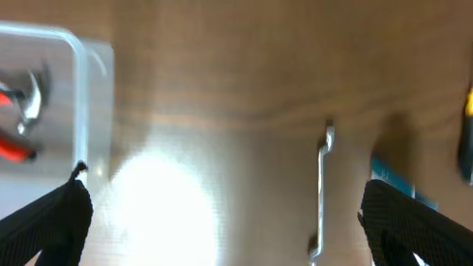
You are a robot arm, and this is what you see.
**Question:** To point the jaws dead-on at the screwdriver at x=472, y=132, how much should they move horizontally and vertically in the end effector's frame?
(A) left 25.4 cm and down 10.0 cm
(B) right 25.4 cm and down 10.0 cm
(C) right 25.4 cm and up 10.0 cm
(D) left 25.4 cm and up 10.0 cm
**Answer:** (B)

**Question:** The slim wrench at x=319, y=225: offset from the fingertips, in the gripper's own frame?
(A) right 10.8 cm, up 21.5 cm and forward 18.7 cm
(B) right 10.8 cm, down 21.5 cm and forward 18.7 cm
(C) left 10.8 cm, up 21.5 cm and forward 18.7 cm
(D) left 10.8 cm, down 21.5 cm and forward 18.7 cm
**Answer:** (B)

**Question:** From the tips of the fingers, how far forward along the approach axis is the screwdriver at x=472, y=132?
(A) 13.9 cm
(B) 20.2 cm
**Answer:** (B)

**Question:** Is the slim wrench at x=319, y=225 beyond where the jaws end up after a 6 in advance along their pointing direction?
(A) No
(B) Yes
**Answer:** (B)

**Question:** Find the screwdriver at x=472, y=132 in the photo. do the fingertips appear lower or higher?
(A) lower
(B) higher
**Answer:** (A)

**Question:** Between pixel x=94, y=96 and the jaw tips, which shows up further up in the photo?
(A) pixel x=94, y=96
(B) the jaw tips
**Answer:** (A)

